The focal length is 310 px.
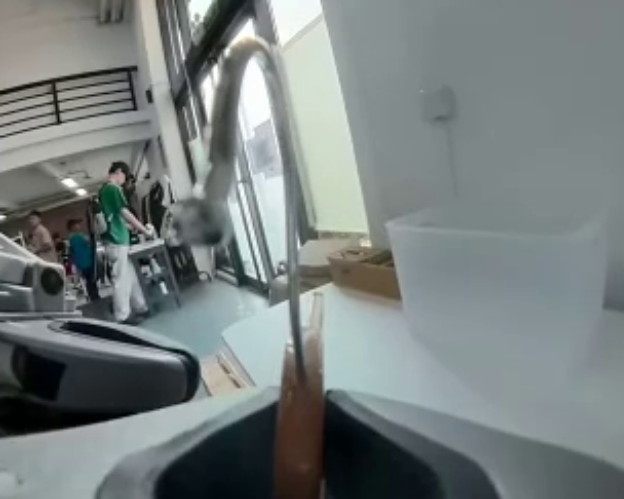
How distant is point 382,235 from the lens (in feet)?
3.953

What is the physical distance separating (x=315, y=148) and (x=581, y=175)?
1642 millimetres

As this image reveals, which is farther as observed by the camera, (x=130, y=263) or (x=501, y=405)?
(x=130, y=263)

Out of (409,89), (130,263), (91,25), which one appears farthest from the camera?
(91,25)

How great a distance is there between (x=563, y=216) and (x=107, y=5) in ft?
20.551

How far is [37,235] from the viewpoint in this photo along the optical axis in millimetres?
3698

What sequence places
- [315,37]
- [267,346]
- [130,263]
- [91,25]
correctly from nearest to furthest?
[267,346]
[315,37]
[130,263]
[91,25]

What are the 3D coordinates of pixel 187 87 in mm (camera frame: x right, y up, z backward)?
(-1516, 1971, -3341)

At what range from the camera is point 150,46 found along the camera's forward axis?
3563 millimetres

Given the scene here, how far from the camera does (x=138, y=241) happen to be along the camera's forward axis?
3.648m

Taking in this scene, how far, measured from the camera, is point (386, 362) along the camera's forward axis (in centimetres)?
57.2

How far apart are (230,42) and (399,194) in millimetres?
2260

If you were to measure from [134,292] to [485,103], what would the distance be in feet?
11.989

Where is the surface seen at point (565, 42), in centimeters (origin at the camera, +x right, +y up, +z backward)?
(60.3, 48.1, -52.2)

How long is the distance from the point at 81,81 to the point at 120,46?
35.33 inches

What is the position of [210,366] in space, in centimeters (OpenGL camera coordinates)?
(-41.5, -48.5, -120.5)

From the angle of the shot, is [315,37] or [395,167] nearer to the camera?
[395,167]

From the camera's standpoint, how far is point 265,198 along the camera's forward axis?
272.5cm

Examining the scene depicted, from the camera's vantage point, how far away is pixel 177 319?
3.147 metres

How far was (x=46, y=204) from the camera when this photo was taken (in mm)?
4161

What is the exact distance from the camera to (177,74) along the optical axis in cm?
357.1

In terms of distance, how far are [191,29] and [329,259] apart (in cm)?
322.7

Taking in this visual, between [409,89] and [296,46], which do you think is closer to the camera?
[409,89]
